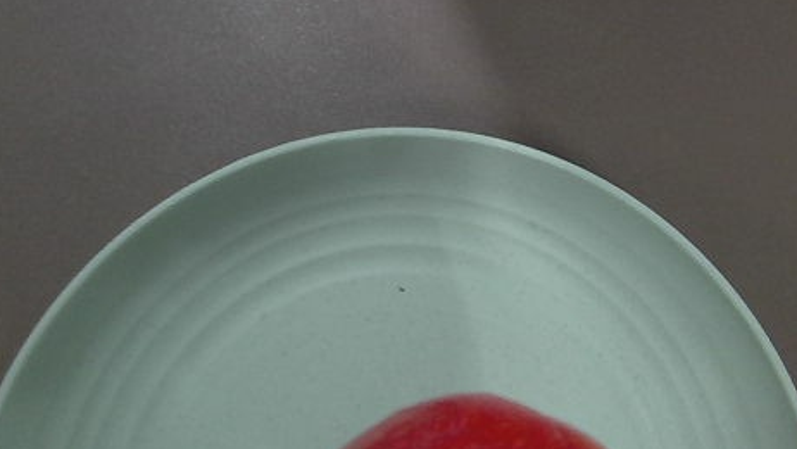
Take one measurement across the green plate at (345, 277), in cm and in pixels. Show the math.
True span ~ 20.5 cm
Edges: (23, 349), (771, 349)
Span in the image = 771 - 23 = 748 px
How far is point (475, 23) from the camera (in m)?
0.272
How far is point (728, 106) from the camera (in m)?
0.272
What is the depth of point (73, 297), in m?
0.214
